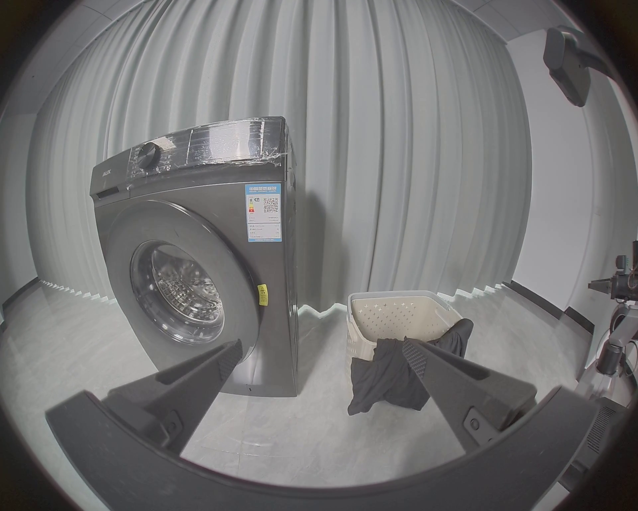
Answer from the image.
Looking at this photo, is the point at column 234, row 291 farther from the camera than the point at column 475, row 264?

No.

What is the depth value of the point at column 259, row 282?

Approx. 35.7 cm.

In terms of distance to the camera, which is greater: the point at column 370, row 127 or the point at column 192, row 224?

The point at column 370, row 127.

Please report how much more distance separates the camera from the point at column 302, row 306 than from the point at column 378, row 375.

Approx. 67.8 cm.

